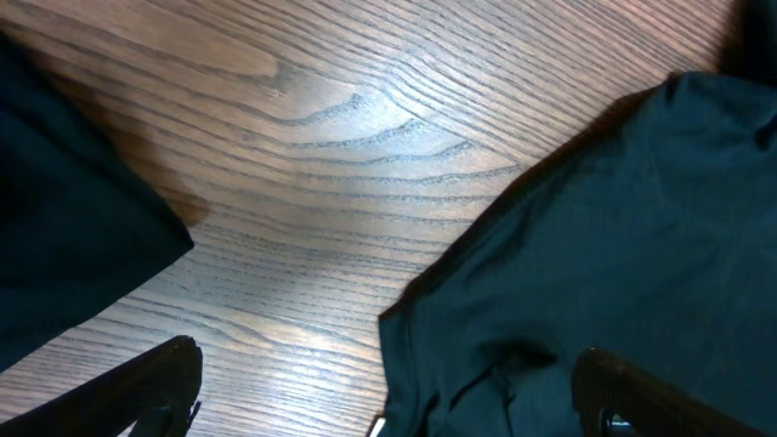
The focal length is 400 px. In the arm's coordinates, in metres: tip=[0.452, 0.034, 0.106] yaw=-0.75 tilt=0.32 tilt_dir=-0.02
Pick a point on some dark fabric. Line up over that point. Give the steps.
Dark fabric: pixel (92, 234)
Going straight down, the gripper lands at: (336, 232)
Gap right in the image ≈ -0.099 m
Gap up in the image ≈ 0.012 m
Image right, in the arm's axes = (cos(yaw), sin(yaw)) = (cos(-0.75), sin(-0.75)) = (0.732, -0.682)
Image up, in the arm's axes = (-sin(yaw), cos(yaw)) = (0.682, 0.732)
Move = gap right · image right + gap up · image up = -0.099 · (0.732, -0.682) + 0.012 · (0.682, 0.732) = (-0.064, 0.076) m
New position = tip + move = (0.452, 0.034) + (-0.064, 0.076) = (0.388, 0.110) m
Length of the move = √((-0.064)² + 0.076²) = 0.099 m
Lined up already (within 0.02 m)? 0.099 ≥ 0.02, so no
